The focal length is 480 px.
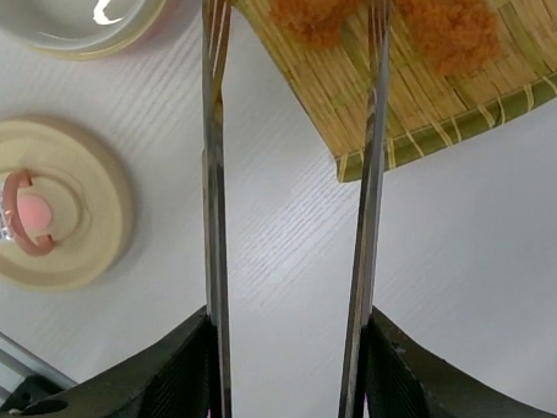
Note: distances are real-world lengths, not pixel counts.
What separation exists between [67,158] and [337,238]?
0.595 feet

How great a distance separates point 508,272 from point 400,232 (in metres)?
0.087

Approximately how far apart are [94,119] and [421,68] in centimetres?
20.4

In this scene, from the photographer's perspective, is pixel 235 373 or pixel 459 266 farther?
pixel 235 373

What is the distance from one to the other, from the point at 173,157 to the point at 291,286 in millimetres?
121

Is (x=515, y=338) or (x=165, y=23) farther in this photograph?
(x=515, y=338)

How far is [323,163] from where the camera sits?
0.317m

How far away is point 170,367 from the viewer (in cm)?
9.2

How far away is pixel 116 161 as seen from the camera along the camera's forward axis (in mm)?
319

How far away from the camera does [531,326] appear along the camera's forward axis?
34.8cm

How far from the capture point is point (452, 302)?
1.127 ft

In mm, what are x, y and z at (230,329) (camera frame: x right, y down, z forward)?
(-36, 90, 355)

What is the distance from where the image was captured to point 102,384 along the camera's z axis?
0.276ft

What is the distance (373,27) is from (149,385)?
0.818 ft

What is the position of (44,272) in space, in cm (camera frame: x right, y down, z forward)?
(-16.0, 4.4, 33.0)

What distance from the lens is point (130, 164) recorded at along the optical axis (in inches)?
12.60

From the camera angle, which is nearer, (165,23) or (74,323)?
(165,23)

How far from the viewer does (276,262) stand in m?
0.338

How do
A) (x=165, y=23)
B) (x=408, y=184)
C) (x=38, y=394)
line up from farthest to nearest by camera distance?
(x=38, y=394), (x=408, y=184), (x=165, y=23)

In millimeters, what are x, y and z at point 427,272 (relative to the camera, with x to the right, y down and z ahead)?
(107, 46, 337)

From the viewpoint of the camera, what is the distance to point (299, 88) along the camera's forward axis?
280mm

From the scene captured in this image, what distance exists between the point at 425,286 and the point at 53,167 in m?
0.263

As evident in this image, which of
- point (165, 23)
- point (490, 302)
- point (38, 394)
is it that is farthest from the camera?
point (38, 394)
